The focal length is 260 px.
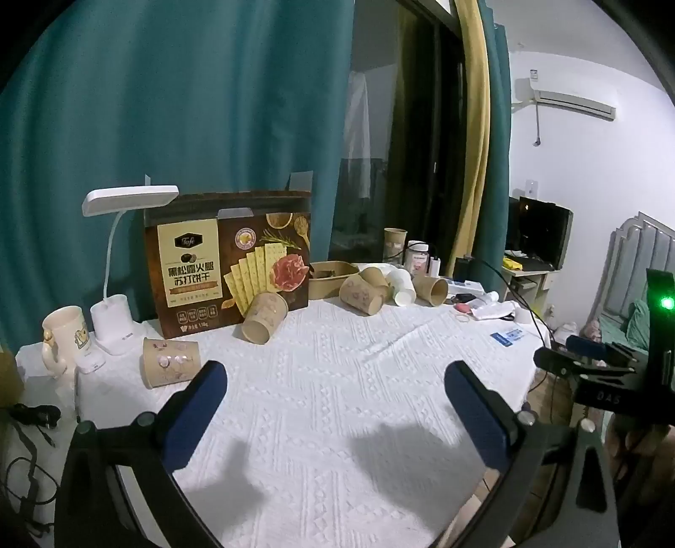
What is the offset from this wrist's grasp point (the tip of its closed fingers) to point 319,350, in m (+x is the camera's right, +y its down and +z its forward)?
(-0.025, 0.077, 0.319)

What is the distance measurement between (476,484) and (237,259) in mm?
520

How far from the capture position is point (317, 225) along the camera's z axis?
663 mm

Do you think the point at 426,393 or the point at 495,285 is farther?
the point at 495,285

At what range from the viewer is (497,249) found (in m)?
1.05

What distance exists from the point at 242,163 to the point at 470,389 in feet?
2.04

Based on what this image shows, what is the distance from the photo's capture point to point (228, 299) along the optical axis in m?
0.48

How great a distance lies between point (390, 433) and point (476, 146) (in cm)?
116.9

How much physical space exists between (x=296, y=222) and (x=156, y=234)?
277mm

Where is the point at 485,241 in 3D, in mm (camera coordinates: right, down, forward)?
(730, -221, 1086)

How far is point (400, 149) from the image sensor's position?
49.68 inches

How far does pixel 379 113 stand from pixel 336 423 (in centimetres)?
159.1

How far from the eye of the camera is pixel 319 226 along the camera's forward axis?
668 mm

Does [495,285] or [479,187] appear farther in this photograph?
[495,285]

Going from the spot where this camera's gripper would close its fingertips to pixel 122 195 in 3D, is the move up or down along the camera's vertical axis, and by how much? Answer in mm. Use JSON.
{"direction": "up", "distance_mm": 149}

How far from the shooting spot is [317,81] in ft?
1.53

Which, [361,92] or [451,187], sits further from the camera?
[361,92]

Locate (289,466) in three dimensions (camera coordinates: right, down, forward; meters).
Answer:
(-0.050, 0.198, 0.233)

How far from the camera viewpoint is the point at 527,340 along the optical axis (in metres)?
0.48

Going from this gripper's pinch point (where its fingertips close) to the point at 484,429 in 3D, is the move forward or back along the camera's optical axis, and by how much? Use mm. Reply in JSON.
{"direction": "back", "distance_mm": 62}

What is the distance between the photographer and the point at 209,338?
0.45 m

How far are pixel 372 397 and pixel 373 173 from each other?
136.7 cm

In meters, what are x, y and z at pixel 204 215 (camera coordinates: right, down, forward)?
(-0.226, -0.125, 0.399)

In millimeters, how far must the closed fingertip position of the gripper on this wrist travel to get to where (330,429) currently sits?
214

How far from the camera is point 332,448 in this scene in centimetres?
26.3

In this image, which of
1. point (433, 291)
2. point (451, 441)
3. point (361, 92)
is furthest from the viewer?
point (361, 92)

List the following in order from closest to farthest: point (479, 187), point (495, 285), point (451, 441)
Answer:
point (451, 441), point (479, 187), point (495, 285)
